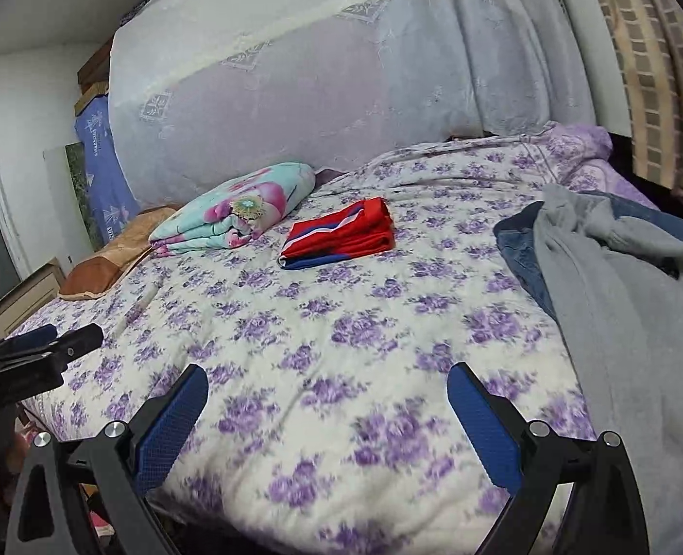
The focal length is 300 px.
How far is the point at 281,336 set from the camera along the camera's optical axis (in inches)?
15.20

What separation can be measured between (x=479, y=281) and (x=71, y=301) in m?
1.142

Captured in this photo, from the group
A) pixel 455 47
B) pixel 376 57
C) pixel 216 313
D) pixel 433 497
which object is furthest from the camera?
pixel 376 57

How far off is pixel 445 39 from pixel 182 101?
38.98 inches

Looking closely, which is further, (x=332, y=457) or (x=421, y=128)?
(x=421, y=128)

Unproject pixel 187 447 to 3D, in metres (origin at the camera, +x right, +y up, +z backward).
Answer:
(-0.156, -0.174, -0.240)

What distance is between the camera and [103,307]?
22.91 inches

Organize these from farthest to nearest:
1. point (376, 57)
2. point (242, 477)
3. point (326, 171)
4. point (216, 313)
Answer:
1. point (326, 171)
2. point (376, 57)
3. point (216, 313)
4. point (242, 477)

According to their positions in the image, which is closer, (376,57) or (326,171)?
(376,57)

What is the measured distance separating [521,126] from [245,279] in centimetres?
90.3

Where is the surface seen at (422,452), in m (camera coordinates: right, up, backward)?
(0.066, -0.137, -0.202)

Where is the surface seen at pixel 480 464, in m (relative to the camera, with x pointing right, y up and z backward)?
(0.107, -0.140, -0.175)

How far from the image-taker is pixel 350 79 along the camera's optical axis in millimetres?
831

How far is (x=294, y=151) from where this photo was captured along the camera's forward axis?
1009 mm

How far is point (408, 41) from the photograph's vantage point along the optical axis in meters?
0.701

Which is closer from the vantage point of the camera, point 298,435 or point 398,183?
point 298,435

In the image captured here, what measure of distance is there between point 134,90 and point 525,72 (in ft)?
5.042

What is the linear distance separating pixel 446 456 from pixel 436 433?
2.6 cm

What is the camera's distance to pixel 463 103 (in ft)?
2.418

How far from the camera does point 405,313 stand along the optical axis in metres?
0.366

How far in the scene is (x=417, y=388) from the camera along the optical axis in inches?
10.12

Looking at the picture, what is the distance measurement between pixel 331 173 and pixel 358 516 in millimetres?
1020

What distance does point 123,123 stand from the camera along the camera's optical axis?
97.0 centimetres
